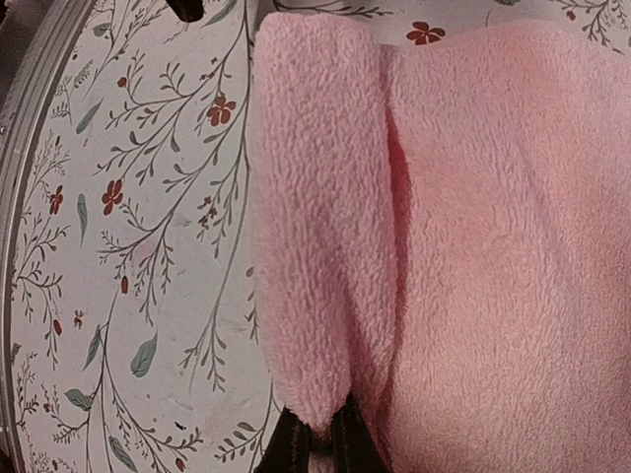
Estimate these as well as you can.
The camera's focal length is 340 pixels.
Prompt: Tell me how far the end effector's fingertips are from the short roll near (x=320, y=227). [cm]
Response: About 5.5 cm straight-line.

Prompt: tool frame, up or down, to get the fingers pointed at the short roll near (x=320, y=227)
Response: Move up.

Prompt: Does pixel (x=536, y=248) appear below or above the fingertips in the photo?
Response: Pixel (x=536, y=248) appears above the fingertips in the photo.

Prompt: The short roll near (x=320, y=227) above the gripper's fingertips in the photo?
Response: Yes.

